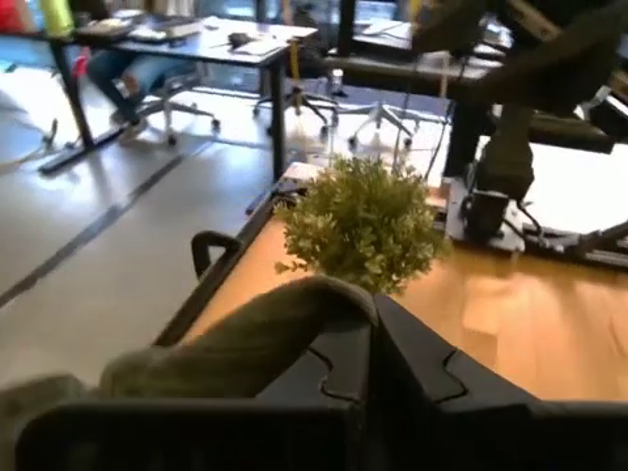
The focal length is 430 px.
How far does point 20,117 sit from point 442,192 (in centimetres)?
361.3

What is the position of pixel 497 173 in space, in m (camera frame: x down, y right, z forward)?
(-0.091, 0.270, 0.610)

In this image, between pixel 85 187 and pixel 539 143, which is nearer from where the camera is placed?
pixel 539 143

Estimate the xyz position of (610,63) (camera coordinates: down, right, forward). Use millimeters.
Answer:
(-95, 163, 225)

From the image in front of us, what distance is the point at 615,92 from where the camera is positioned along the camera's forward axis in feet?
0.791

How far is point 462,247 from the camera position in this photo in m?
0.689

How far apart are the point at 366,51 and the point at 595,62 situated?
92.2 centimetres

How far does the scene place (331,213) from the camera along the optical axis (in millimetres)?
455

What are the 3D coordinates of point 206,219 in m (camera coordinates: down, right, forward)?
(-0.086, -0.566, 2.262)

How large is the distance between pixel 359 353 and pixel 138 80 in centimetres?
287.1

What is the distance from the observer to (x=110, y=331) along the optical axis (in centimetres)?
164.7

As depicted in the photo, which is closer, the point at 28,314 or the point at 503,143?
the point at 503,143

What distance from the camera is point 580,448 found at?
0.033 meters

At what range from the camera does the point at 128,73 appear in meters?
2.551

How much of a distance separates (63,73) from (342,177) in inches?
106.07

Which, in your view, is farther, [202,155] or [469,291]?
[202,155]

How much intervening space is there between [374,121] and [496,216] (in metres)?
2.481

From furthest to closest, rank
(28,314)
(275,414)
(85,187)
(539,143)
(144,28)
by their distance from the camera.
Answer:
(85,187), (144,28), (28,314), (539,143), (275,414)

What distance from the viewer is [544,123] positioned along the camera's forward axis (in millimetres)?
934

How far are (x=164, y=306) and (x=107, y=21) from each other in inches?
58.76

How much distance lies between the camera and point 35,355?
155.8 cm

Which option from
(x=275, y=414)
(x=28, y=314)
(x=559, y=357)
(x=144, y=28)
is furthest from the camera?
(x=144, y=28)

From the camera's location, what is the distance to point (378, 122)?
3.016 meters
